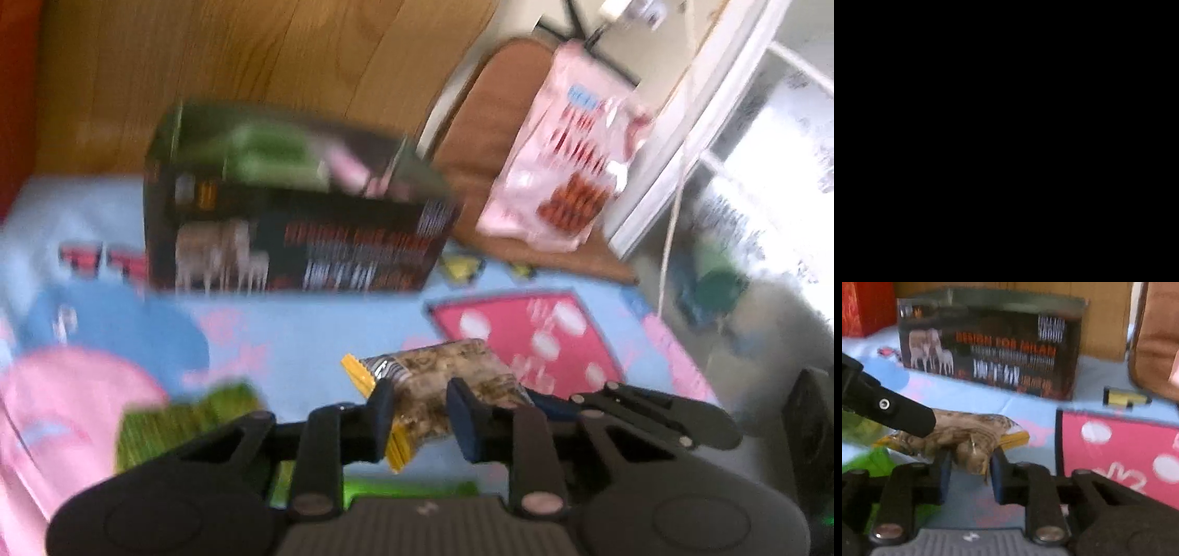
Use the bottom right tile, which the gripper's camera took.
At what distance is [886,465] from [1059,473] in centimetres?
11.5

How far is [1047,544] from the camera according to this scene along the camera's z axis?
0.189 ft

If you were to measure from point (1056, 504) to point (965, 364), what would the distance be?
22.5 cm

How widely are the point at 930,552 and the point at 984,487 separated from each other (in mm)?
123

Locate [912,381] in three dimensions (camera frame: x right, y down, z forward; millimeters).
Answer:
(-106, -39, 281)

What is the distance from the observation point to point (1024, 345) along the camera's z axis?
0.797ft

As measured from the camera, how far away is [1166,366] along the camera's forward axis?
336 millimetres

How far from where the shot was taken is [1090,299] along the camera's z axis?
373mm

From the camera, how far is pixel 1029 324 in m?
0.231

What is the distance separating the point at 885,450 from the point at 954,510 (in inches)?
2.55

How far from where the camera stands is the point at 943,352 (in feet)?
0.911

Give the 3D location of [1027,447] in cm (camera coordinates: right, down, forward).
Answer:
(1.3, 2.1, 20.8)

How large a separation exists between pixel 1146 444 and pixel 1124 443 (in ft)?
0.068

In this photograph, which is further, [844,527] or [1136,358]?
[1136,358]

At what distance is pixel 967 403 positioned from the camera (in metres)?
0.253

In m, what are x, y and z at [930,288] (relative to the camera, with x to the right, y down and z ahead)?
(-0.139, -0.233, 0.436)

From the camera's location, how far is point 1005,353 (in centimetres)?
25.4

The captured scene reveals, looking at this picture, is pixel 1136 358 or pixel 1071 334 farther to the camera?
pixel 1136 358

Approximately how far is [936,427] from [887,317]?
404 mm

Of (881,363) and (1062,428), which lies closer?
(1062,428)

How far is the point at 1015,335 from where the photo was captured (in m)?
0.242

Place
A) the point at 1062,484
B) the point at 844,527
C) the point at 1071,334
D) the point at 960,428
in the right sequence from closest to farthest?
the point at 844,527
the point at 1062,484
the point at 960,428
the point at 1071,334

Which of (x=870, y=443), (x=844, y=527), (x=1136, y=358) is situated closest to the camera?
(x=844, y=527)
